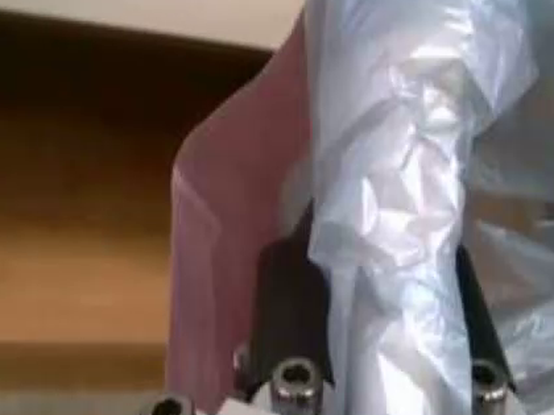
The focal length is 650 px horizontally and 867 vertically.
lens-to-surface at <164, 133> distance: 24.9 inches
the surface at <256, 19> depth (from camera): 13.9 inches
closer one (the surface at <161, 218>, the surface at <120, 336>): The surface at <120, 336>
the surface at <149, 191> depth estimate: 23.0 inches
